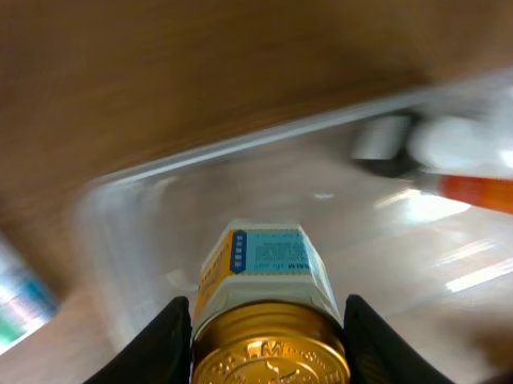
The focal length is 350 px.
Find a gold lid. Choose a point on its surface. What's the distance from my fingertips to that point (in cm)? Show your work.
Where the fingertips would meet: pixel (267, 315), depth ≈ 9.5 cm
Gold lid: pixel (268, 342), depth ≈ 7.4 cm
Forward = object depth - fingertip depth = 7.4 - 9.5 = -2.1 cm
Right of the fingertips ≈ 0.1 cm
Down from the fingertips ≈ -0.2 cm
Distance = √(forward² + right² + down²) = √((-2.1)² + 0.1² + (-0.2)²) = 2.1 cm
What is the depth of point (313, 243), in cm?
31.7
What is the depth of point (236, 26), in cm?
28.2
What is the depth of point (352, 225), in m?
0.320
